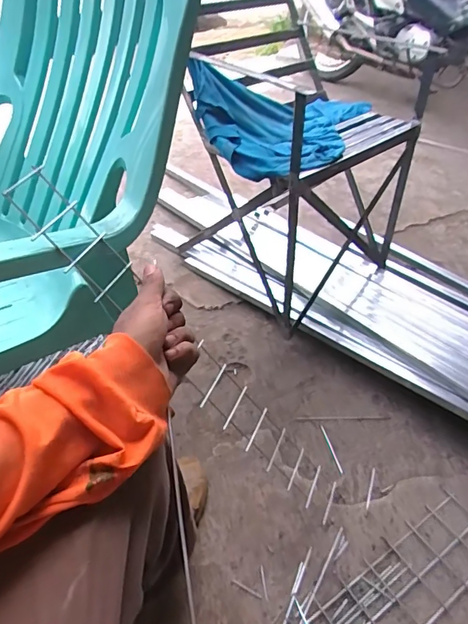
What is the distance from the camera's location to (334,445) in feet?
3.049

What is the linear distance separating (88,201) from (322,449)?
66.5 centimetres

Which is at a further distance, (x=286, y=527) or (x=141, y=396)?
(x=286, y=527)

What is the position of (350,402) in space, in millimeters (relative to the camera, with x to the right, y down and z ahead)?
(260, 204, 997)

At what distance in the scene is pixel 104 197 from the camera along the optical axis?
2.531 ft

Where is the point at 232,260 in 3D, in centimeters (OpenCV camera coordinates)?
(-0.4, -15.8, 136.2)

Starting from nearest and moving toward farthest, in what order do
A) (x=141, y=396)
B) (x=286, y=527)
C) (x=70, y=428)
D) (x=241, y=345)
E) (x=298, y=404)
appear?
(x=70, y=428) < (x=141, y=396) < (x=286, y=527) < (x=298, y=404) < (x=241, y=345)

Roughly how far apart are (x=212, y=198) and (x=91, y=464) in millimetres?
1408

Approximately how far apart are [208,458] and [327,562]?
285 millimetres

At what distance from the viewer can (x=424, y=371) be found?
0.969 metres

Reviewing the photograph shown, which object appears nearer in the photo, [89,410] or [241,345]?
[89,410]

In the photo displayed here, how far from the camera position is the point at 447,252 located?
143.6 cm

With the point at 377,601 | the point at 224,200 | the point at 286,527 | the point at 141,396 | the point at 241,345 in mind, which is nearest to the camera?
the point at 141,396

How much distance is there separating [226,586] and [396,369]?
0.566 metres

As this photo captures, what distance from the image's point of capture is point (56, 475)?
1.021 feet

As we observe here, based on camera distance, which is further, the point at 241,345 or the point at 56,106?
the point at 241,345

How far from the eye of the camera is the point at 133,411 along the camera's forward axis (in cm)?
33.7

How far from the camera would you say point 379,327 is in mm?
1108

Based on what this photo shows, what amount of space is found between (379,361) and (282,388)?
9.16 inches

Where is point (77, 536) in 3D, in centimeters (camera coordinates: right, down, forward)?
(-11.1, 15.9, 31.5)

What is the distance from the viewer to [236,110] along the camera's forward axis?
0.964 metres

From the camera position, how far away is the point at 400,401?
1.007 meters

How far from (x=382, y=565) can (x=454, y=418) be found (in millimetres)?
376
